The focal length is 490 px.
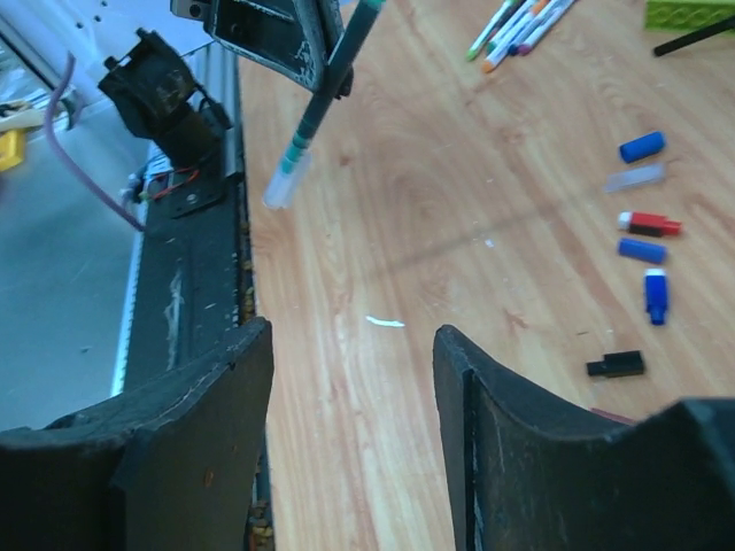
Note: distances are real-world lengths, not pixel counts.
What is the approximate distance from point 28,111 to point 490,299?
35.28 inches

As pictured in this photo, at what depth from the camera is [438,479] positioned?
0.314m

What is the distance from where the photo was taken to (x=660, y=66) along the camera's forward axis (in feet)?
1.462

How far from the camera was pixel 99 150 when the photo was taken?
730 mm

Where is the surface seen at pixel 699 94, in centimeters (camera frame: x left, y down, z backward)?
(-28.4, -15.4, -41.2)

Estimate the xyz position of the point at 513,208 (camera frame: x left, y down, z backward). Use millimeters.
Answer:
(-123, -57, -413)

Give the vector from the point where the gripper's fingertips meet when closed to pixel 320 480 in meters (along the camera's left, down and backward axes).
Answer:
(0.027, 0.124, -0.190)

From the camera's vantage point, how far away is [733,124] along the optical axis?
15.14 inches

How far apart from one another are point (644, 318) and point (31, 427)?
1.727ft

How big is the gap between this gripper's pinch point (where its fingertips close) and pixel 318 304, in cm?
27.9

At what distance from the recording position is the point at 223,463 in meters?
0.100

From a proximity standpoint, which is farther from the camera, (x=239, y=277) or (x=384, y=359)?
(x=239, y=277)

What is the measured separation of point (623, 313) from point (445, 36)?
0.418 meters

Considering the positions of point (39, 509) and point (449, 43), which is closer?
point (39, 509)

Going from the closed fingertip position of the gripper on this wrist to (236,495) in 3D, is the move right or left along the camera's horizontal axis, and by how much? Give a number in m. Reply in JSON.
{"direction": "left", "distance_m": 0.024}

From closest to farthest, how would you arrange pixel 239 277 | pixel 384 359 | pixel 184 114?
pixel 384 359, pixel 239 277, pixel 184 114

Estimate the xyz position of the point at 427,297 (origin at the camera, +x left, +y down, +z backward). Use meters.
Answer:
(-0.048, 0.018, -0.393)

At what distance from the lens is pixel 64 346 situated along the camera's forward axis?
0.506 metres

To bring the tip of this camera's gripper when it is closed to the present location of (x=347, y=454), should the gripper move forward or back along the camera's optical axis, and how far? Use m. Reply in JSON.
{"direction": "forward", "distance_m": 0.194}

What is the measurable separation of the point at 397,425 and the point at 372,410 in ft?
0.075

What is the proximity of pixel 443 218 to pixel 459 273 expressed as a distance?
6.2 cm

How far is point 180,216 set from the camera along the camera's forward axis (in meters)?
0.560

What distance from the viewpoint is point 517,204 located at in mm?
414

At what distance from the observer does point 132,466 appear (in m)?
0.063

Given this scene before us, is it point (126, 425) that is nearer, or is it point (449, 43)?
point (126, 425)

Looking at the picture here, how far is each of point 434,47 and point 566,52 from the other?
6.18 inches

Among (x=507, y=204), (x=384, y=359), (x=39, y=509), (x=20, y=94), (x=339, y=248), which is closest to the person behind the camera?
(x=39, y=509)
